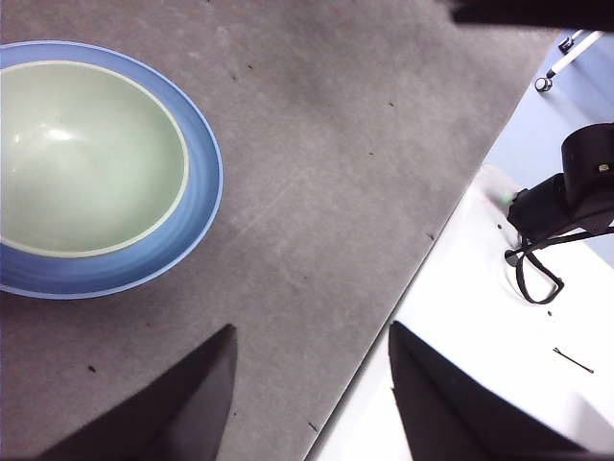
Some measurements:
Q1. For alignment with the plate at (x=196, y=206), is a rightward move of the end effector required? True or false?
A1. False.

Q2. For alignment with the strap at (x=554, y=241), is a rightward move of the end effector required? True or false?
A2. True.

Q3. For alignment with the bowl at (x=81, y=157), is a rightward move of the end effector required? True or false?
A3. False.

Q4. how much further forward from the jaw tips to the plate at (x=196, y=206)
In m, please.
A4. About 0.194 m, forward only.

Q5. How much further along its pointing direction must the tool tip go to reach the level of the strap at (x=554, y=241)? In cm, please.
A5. 32.0 cm or so.

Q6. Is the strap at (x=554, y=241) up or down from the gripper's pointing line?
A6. Move down.

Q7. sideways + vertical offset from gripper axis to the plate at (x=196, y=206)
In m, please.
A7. Move 0.086 m to the left and 0.022 m down.

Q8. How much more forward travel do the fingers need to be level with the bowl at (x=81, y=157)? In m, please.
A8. About 0.207 m.

